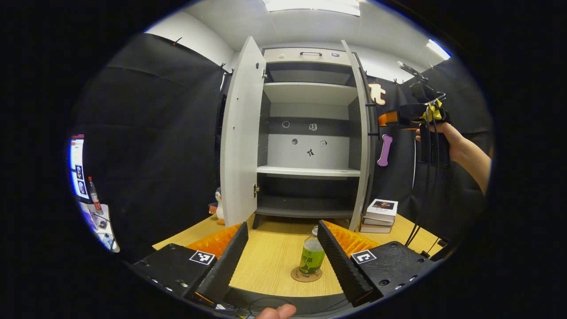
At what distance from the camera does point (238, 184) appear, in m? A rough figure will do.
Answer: I'd say 0.39m.
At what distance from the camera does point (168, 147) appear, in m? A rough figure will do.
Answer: I'd say 0.69m.
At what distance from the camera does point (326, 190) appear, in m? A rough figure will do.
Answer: I'd say 0.77m.
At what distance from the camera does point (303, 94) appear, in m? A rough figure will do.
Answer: I'd say 0.65m.
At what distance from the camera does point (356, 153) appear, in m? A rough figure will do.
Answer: I'd say 0.64m.
